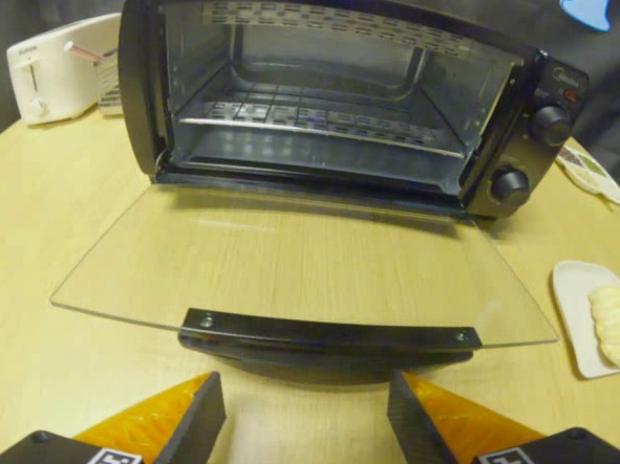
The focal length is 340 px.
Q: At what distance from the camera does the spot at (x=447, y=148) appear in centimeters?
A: Around 29.0 cm
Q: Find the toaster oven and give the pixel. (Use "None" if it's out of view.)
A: (x=349, y=102)
